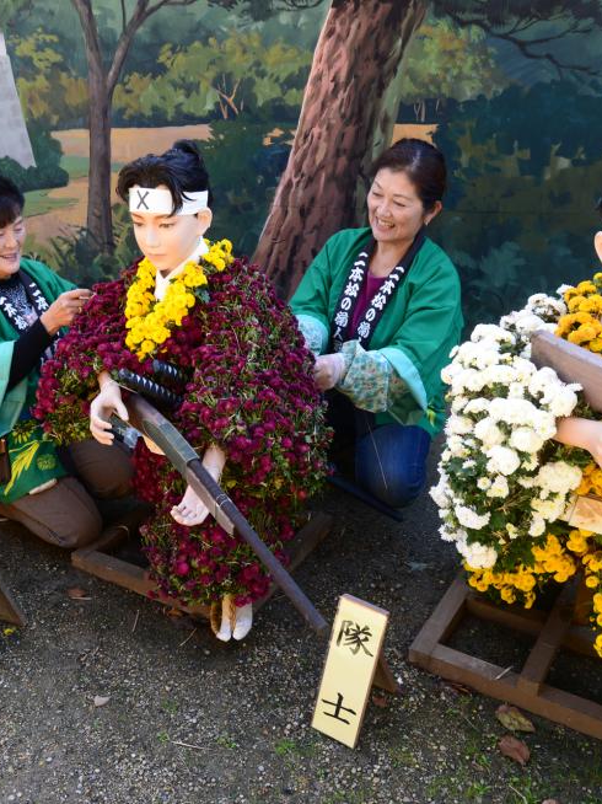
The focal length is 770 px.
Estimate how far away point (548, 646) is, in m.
2.571
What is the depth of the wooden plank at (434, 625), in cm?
278.9
